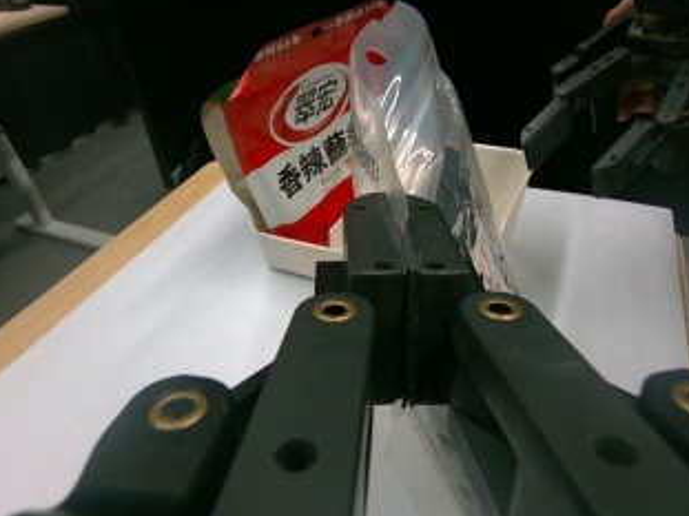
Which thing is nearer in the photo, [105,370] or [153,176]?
[105,370]

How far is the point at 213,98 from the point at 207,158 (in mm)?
1320

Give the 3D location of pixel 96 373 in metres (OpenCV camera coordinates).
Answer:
(-0.200, 0.093, 0.390)

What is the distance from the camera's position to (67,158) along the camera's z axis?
7.427ft

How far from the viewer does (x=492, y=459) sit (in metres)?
0.073

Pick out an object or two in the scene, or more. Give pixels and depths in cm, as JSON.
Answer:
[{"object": "red packet", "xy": [295, 136], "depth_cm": 39.4}]

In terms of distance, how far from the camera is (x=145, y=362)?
39.5 centimetres

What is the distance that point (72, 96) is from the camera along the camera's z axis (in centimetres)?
220.9

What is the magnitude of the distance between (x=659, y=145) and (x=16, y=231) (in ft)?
6.923

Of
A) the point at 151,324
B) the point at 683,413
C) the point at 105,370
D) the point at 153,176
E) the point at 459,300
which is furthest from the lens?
the point at 153,176

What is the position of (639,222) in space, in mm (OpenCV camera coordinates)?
(299, -36, 478)

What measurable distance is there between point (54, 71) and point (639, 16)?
2.432 metres

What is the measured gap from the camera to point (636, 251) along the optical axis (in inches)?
17.53

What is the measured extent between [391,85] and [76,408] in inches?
13.96

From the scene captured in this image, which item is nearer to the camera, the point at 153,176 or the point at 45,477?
the point at 45,477

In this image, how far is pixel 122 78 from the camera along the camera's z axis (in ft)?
7.918

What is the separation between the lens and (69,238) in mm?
1711

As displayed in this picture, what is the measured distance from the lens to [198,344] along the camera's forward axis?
1.329 feet
